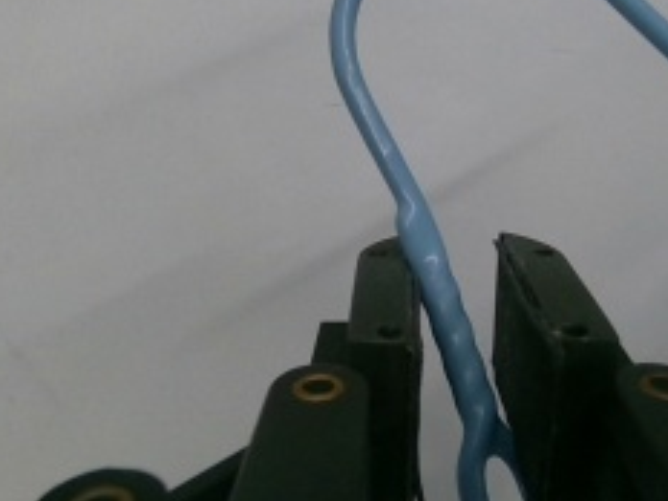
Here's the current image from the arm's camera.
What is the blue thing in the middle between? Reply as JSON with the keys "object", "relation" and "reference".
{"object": "blue wire or tube", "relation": "between", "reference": "black gripper jaws"}
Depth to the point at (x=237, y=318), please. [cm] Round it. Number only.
15
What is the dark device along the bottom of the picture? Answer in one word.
Gripper
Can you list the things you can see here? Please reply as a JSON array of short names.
["blue hanger-like wire or tube", "black gripper", "white surface"]
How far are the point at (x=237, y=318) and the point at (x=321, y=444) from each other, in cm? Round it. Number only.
9
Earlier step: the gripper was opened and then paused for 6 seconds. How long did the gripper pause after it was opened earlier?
6 seconds
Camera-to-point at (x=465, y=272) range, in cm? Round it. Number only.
16
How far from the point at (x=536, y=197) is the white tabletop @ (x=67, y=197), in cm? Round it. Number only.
13
